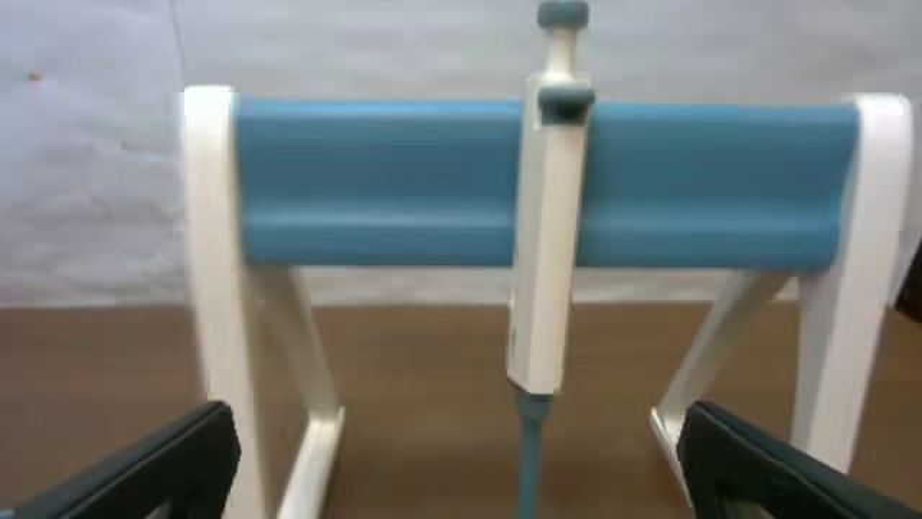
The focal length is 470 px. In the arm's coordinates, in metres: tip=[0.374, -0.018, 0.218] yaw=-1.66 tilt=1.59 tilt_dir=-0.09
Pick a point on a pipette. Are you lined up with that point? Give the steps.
Pipette: at (548, 247)
Where the gripper would land if lowered straight down: below the picture
Gap right in the picture ≈ 0.033 m
Gap up in the picture ≈ 0.098 m
Picture right, in the arm's axes = (cos(yaw), sin(yaw)) = (cos(-1.66), sin(-1.66)) = (-0.089, -0.996)
Picture up, in the arm's axes = (-sin(yaw), cos(yaw)) = (0.996, -0.089)
Move = gap right × picture right + gap up × picture up = 0.033 × (-0.089, -0.996) + 0.098 × (0.996, -0.089) = (0.095, -0.042) m
Target = tip + move = (0.374, -0.018) + (0.095, -0.042) = (0.469, -0.060) m
Length of the move = √(0.095² + (-0.042)²) = 0.104 m
Lined up (within 0.02 m)? 0.104 ≥ 0.02, so no
